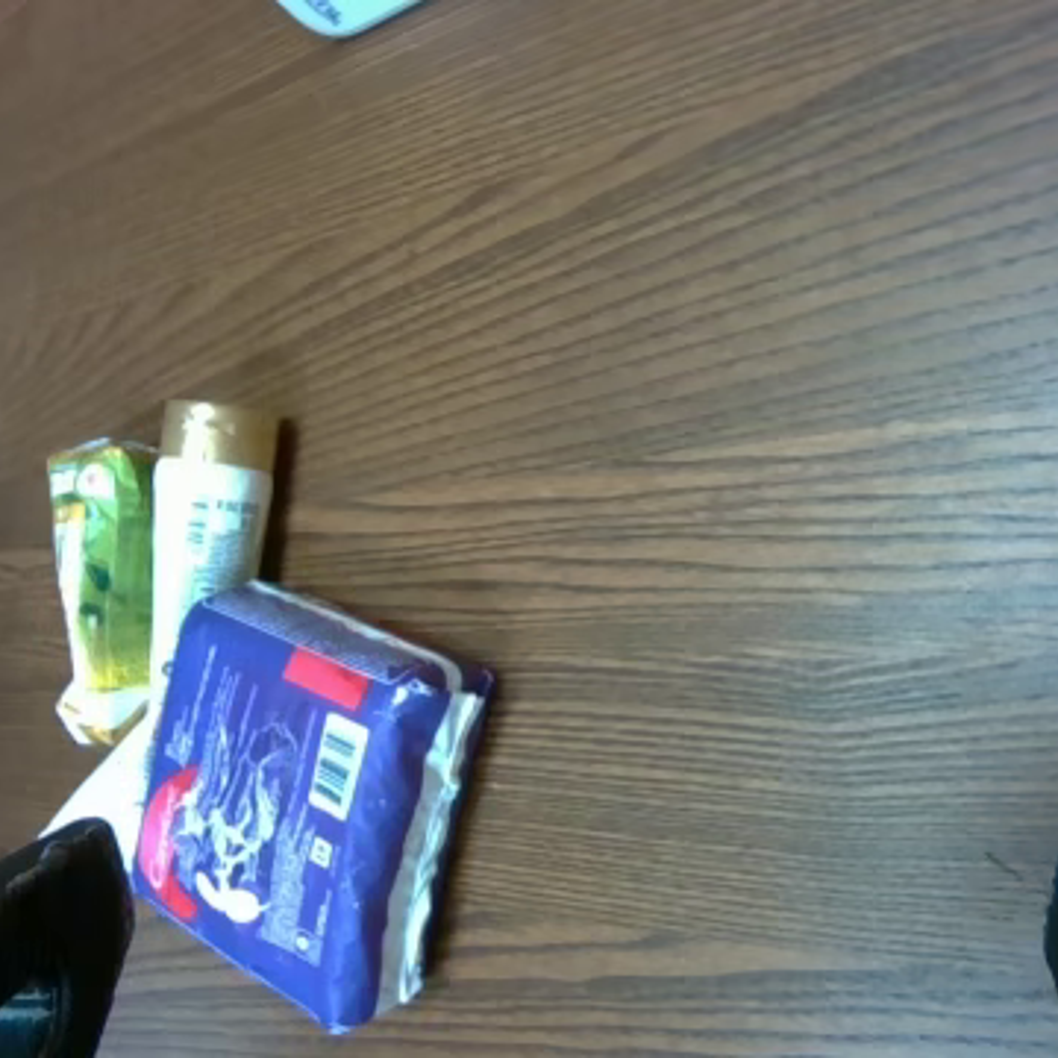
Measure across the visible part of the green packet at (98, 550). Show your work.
Actual span ≈ 13.5 cm
Edge pixels: (92, 742), (103, 439)
Span in the image = sqrt((103 - 92)^2 + (742 - 439)^2) = 303 px
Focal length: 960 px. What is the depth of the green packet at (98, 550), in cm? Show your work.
Distance from the camera = focal length * actual span / span in the image = 960 * 13.5 / 303 = 42.8 cm
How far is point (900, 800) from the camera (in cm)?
28.8
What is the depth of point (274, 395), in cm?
43.7
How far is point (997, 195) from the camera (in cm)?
28.7
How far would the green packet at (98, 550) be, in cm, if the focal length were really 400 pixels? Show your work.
Distance from the camera = focal length * actual span / span in the image = 400 * 13.5 / 303 = 17.8 cm
